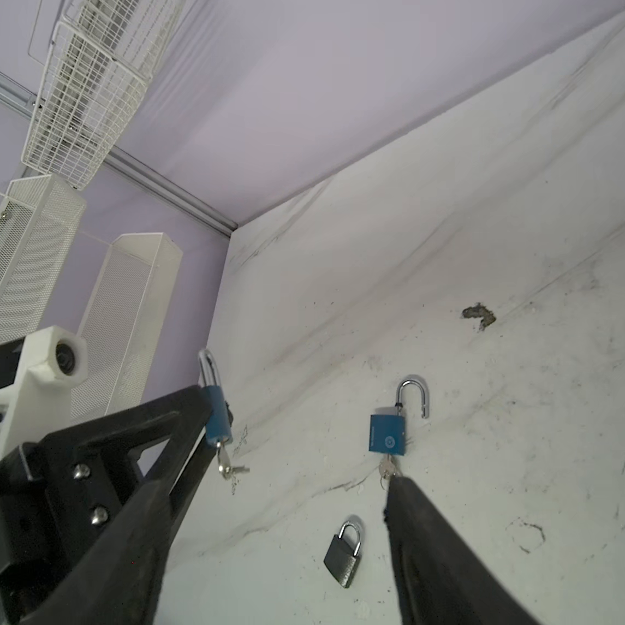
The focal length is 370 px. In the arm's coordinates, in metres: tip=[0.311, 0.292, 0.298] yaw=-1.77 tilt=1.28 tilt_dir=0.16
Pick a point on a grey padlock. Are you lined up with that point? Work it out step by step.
Grey padlock: at (340, 560)
Where the gripper would land if it went straight down: (599, 546)
Offset right in the image ≈ -0.210 m
Offset up in the image ≈ 0.001 m
Image right, in the arm's axes = (cos(yaw), sin(yaw)) = (cos(-1.77), sin(-1.77)) = (-0.198, -0.980)
Image up, in the arm's axes = (-sin(yaw), cos(yaw)) = (0.980, -0.198)
Move = offset right * image right + offset up * image up = -0.210 * (-0.198, -0.980) + 0.001 * (0.980, -0.198) = (0.043, 0.206) m
Target = tip + move = (0.311, 0.292) + (0.043, 0.206) = (0.354, 0.498) m
Length of the move = sqrt(0.043^2 + 0.206^2) = 0.210 m
Lined up (within 0.02 m)? 0.210 >= 0.02, so no
